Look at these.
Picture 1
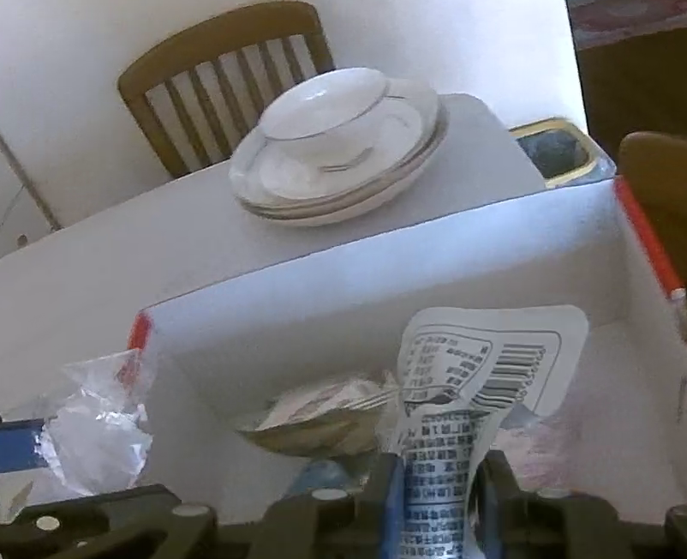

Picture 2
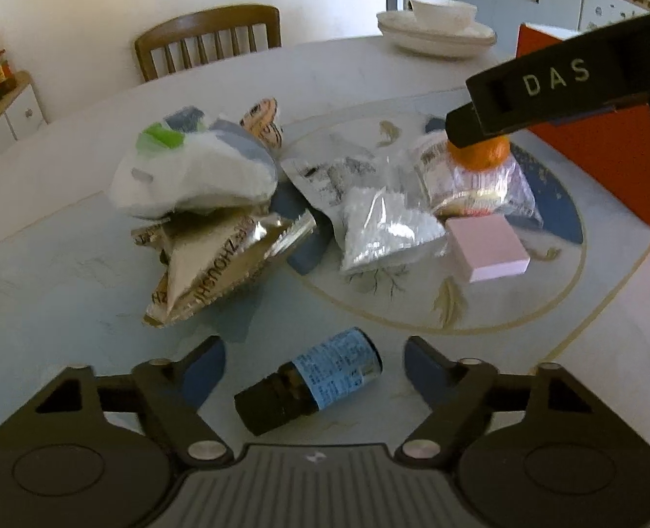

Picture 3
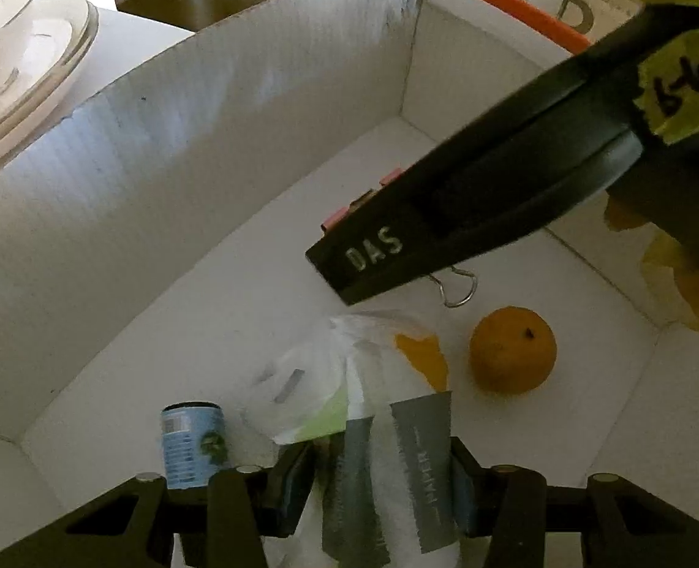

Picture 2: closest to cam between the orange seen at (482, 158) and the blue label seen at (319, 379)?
the blue label
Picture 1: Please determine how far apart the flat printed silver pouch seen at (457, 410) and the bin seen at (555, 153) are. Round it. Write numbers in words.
one hundred twenty-four centimetres
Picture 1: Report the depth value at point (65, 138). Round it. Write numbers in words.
one hundred thirty centimetres
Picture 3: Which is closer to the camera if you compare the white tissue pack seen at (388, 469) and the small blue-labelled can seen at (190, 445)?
the white tissue pack
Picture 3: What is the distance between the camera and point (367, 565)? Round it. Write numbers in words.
ten centimetres
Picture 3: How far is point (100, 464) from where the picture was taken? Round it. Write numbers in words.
sixteen centimetres
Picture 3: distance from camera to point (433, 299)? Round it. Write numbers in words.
twenty-one centimetres
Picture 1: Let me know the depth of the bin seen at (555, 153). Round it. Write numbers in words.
one hundred twenty-six centimetres
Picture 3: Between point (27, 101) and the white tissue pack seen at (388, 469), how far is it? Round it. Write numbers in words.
twenty-six centimetres
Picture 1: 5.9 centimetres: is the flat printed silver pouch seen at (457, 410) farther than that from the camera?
yes
